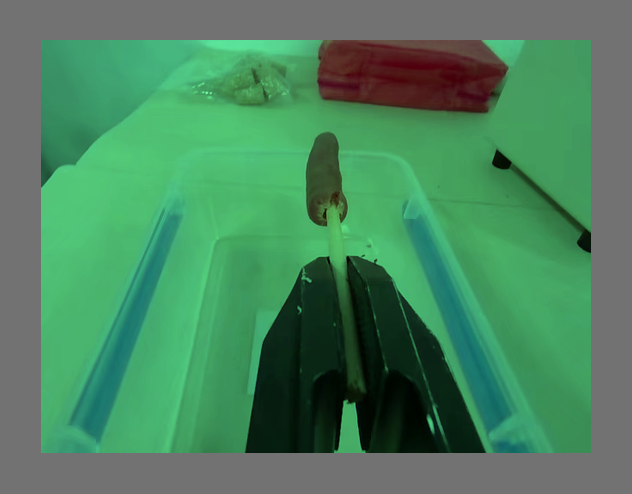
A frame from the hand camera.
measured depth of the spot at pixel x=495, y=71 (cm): 40.9
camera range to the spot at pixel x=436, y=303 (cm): 20.6
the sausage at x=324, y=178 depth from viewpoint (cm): 12.9
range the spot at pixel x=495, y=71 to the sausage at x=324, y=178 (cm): 40.6
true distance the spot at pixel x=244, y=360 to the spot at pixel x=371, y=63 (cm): 37.7
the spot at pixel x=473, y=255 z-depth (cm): 24.5
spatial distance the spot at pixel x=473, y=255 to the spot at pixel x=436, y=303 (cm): 6.4
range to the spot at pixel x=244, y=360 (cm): 18.5
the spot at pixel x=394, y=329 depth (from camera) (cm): 6.4
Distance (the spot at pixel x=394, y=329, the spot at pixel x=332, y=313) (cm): 1.2
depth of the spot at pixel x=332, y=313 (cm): 6.7
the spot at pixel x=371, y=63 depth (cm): 40.5
